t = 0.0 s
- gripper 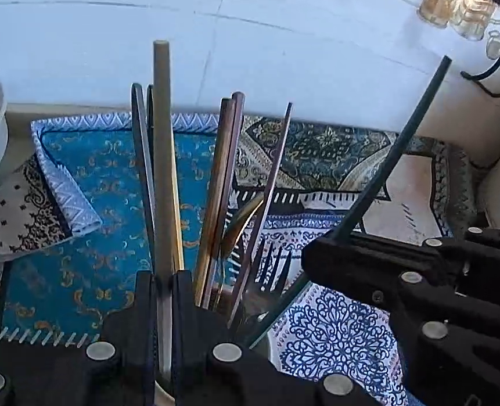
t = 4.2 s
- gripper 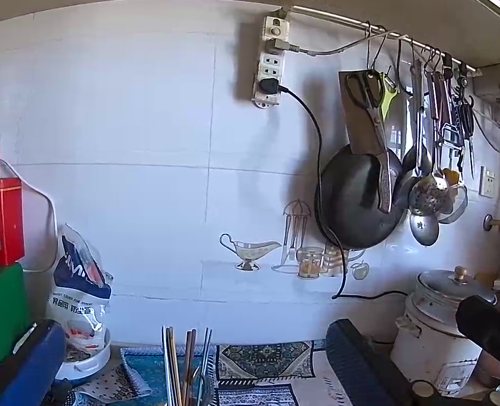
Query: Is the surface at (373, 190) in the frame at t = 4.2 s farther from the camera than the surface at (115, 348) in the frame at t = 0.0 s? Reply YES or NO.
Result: YES.
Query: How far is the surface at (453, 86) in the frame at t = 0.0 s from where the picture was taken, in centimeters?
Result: 42.9 centimetres.
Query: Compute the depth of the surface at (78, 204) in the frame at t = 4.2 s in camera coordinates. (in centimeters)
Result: 60.0 centimetres.
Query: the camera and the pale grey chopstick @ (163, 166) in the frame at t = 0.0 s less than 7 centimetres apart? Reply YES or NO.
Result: NO.
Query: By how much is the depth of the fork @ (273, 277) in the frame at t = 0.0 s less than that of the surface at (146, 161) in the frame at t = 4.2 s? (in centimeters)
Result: 25.6 centimetres.
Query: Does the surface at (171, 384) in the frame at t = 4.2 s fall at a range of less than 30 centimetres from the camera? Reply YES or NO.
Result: NO.
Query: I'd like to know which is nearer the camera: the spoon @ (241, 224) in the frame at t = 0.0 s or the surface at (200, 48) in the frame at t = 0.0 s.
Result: The spoon @ (241, 224) in the frame at t = 0.0 s.
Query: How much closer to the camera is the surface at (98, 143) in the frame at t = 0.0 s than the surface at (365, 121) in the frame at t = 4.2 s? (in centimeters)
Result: 21.9 centimetres.
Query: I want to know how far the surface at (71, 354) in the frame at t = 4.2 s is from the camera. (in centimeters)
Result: 51.1 centimetres.
